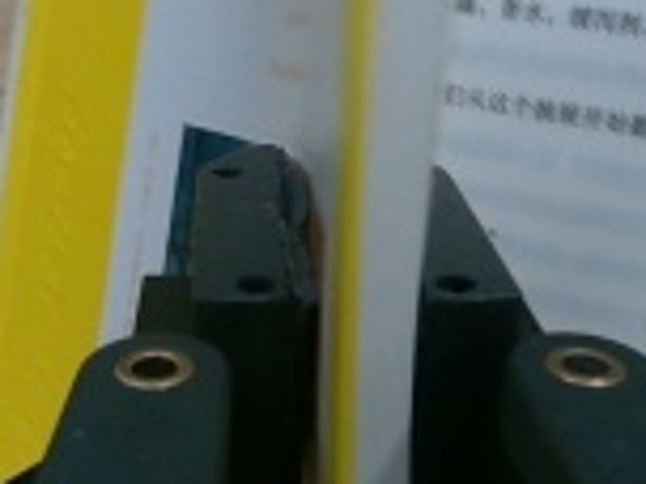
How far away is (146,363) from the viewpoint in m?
0.08

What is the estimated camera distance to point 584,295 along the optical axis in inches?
6.61

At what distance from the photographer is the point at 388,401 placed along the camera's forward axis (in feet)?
0.26

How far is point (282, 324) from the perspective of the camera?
82mm

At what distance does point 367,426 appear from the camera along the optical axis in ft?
0.26

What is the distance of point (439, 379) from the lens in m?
0.08

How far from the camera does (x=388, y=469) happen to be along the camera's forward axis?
0.08m

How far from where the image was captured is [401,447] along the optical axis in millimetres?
78

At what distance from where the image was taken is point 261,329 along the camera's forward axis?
0.08 meters
